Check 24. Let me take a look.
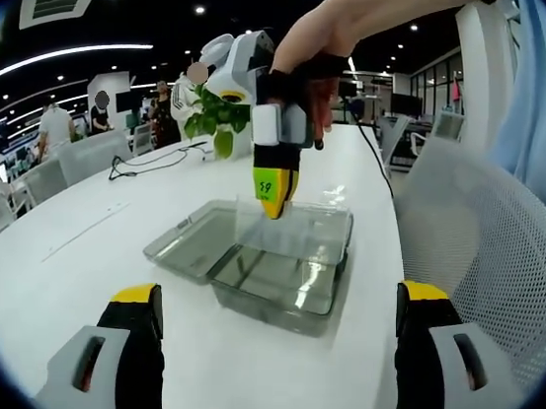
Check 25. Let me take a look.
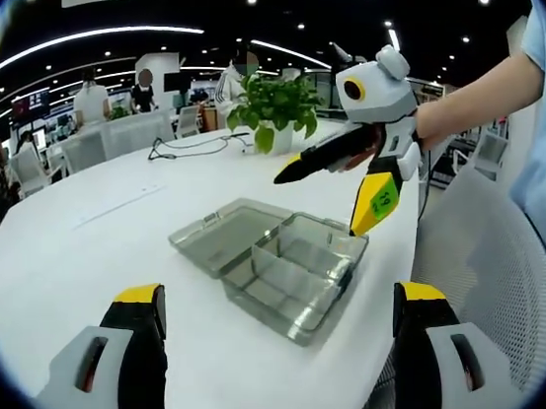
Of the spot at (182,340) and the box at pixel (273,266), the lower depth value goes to the spot at (182,340).
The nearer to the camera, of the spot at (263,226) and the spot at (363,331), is the spot at (363,331).
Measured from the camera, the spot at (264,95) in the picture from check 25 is 64.8cm away.
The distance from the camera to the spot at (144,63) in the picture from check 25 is 354.4cm.
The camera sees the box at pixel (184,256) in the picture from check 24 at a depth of 23.1cm.
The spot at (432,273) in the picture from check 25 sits 23.1cm from the camera.
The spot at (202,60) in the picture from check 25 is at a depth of 430.8cm.
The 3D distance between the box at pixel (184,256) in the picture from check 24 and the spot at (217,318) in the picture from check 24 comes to 8.6cm.
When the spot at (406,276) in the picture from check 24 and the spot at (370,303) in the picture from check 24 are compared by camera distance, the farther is the spot at (406,276) in the picture from check 24.
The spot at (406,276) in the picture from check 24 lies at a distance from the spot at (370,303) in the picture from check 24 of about 9.4cm.
